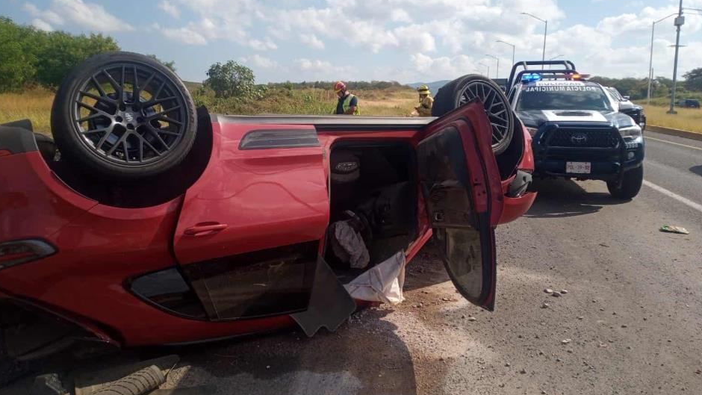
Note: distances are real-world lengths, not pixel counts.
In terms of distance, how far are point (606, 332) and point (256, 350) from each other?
2.37m

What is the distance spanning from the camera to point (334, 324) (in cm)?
337

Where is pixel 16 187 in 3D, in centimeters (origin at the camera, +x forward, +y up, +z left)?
(234, 4, 149)

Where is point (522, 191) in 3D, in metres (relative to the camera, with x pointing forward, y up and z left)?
(4.25, 0.05, -1.38)

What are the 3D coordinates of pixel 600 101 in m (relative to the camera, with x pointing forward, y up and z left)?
(8.76, 1.60, -4.15)

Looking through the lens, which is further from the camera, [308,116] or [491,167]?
[308,116]

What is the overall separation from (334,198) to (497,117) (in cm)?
159

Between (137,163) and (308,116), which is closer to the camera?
(137,163)

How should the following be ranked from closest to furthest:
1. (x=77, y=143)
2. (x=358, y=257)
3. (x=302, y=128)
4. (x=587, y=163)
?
1. (x=77, y=143)
2. (x=302, y=128)
3. (x=358, y=257)
4. (x=587, y=163)

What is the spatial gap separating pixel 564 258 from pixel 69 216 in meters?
4.40

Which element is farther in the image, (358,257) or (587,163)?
(587,163)

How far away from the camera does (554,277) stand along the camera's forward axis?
4660 millimetres

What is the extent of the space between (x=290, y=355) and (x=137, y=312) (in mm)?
970

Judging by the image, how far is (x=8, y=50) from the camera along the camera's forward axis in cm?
3079

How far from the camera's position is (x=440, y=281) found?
453cm

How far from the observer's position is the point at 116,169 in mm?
2576

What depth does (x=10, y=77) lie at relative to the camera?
1213 inches

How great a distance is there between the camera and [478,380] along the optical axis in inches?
120

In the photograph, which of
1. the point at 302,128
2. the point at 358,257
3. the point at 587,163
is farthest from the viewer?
the point at 587,163

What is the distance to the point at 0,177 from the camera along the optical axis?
7.63 feet

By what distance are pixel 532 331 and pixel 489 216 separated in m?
1.19

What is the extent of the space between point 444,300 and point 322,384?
147 centimetres

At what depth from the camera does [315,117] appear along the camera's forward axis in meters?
3.48
